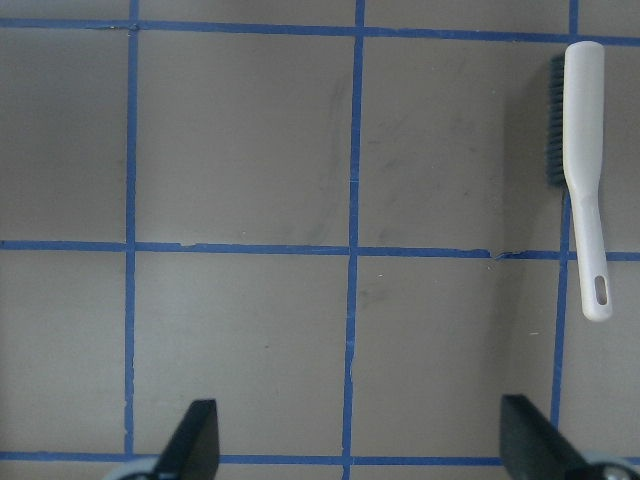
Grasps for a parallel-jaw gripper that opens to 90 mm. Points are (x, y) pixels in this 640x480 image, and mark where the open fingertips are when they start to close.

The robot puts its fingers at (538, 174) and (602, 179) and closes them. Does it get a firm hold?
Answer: Yes

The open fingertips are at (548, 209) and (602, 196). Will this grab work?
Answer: Yes

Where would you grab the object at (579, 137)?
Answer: [[539, 178], [604, 172]]

